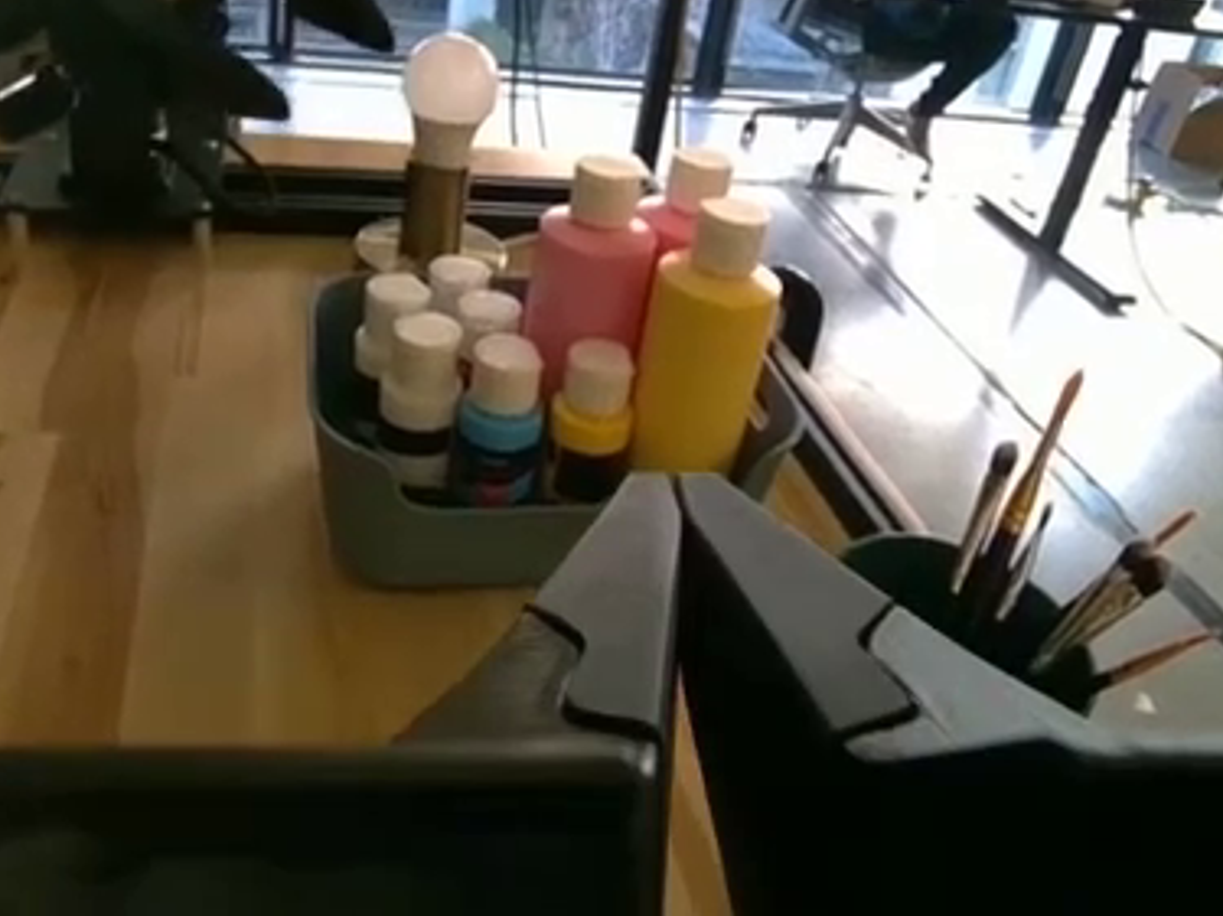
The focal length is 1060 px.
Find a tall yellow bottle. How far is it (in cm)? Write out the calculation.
Pixel: (715, 285)
Opposite edges: (645, 325), (764, 349)
Apparent size = √((764 − 645)² + (349 − 325)²) = 121 px
True size ≈ 4.8 cm
Depth = focal length × true size / apparent size = 1060 × 4.8 / 121 = 42.0 cm
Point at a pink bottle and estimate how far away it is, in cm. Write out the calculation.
Pixel: (591, 265)
Opposite edges: (532, 267), (648, 286)
Apparent size = √((648 − 532)² + (286 − 267)²) = 118 px
True size ≈ 4.8 cm
Depth = focal length × true size / apparent size = 1060 × 4.8 / 118 = 43.1 cm
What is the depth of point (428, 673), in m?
0.401
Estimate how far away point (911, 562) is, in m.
0.340
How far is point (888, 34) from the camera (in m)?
2.791
